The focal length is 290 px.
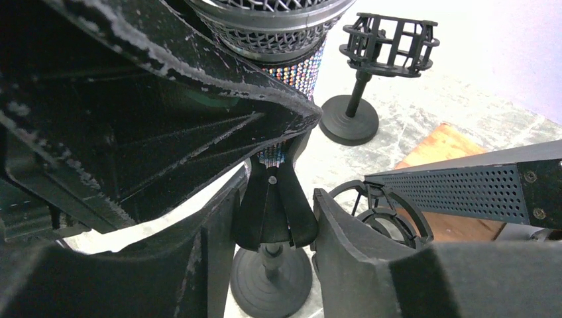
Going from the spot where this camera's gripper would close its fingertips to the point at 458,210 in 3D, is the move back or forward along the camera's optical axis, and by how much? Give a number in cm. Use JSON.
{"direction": "forward", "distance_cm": 9.9}

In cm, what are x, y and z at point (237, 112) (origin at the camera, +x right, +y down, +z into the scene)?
(-1.6, -1.5, 9.2)

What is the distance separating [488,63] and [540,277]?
671 millimetres

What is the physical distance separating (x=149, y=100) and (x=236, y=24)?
1.26 inches

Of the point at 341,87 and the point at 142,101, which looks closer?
the point at 142,101

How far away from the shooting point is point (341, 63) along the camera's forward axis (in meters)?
0.614

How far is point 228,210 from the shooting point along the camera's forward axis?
121 mm

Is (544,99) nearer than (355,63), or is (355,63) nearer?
(355,63)

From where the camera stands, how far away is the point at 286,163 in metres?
0.137

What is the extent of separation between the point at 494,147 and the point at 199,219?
582 mm

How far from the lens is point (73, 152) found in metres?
0.061

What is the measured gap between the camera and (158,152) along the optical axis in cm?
8.8

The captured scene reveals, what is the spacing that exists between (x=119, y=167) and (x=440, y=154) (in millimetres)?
510

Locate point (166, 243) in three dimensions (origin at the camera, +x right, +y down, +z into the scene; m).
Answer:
(-0.032, 0.023, 0.077)

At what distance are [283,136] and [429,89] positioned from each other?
0.571 meters

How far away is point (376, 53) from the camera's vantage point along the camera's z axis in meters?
0.346

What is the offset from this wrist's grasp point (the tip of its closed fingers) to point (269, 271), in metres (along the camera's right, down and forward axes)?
(-0.017, 0.133, 0.235)

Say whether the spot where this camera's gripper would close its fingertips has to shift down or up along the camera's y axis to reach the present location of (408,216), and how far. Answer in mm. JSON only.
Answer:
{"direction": "down", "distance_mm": 28}

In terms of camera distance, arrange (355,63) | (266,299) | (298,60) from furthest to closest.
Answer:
(266,299) → (355,63) → (298,60)

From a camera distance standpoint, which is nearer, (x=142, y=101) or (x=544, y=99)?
(x=142, y=101)

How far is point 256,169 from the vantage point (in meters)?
0.137

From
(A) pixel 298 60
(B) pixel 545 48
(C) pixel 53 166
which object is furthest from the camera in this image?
(B) pixel 545 48

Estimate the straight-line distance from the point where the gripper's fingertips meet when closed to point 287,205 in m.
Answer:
0.020

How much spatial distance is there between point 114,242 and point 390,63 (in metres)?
0.439

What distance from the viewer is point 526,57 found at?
1.673 ft

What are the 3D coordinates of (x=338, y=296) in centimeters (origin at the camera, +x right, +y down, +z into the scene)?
(1.4, 3.7, 7.7)

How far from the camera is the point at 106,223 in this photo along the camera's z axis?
0.287 feet
